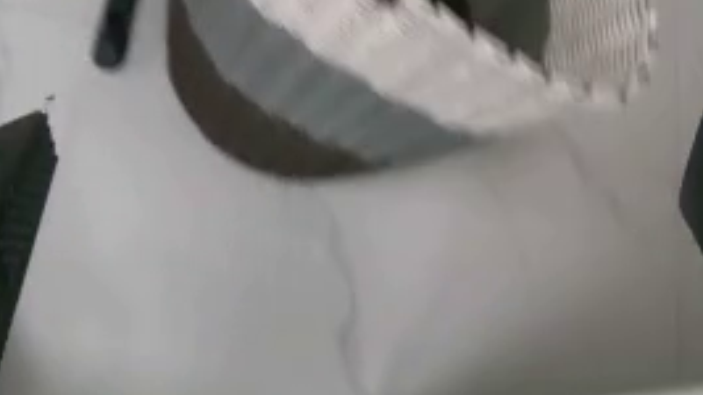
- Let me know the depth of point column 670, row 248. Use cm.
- approx. 118.5 cm
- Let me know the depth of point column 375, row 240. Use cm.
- approx. 105.3 cm
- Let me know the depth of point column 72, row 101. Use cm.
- approx. 98.1 cm
